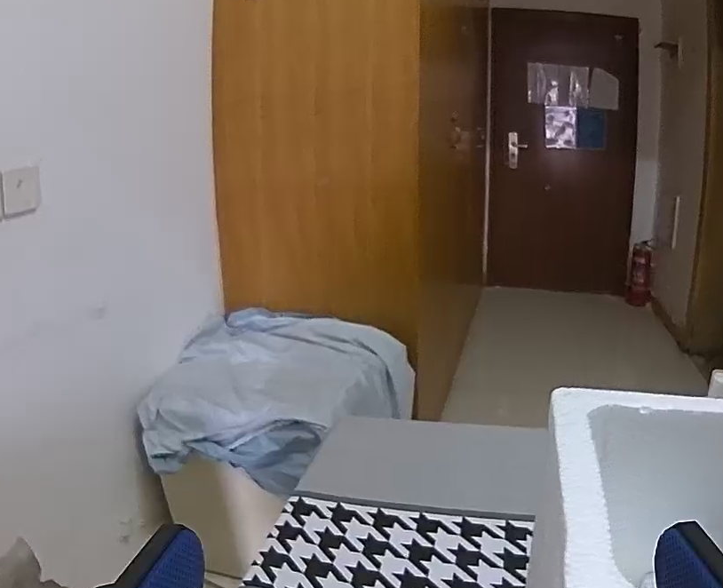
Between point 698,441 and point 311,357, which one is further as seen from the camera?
point 311,357

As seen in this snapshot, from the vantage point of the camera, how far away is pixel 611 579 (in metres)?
0.14

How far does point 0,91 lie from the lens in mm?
772

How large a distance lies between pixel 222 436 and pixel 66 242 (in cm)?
52.3

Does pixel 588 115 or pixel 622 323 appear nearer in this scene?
pixel 622 323

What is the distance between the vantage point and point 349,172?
1.42 m

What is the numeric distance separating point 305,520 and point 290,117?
1.20 meters

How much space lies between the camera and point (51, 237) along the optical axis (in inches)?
37.28

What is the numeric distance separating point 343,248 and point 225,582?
0.93 m

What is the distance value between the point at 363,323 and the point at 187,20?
980 millimetres

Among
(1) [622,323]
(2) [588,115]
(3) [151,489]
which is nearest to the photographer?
(3) [151,489]

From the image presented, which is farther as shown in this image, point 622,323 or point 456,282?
point 622,323

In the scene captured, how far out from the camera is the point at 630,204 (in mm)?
3474

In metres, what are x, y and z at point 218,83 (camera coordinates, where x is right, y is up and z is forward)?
(-0.416, 0.602, 1.446)

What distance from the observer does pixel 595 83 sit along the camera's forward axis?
3.33 m

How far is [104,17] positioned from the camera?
3.249 ft

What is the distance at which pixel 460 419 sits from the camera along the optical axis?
6.752ft

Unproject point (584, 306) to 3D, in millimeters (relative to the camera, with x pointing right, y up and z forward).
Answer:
(1467, -63, 3403)

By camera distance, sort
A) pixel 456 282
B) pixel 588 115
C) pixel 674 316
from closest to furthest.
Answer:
pixel 456 282 → pixel 674 316 → pixel 588 115

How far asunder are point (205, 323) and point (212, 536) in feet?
1.96

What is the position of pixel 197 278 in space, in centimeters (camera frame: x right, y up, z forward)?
(-45.5, 5.1, 147.6)

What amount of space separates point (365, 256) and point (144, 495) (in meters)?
0.84

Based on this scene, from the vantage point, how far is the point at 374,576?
357 mm
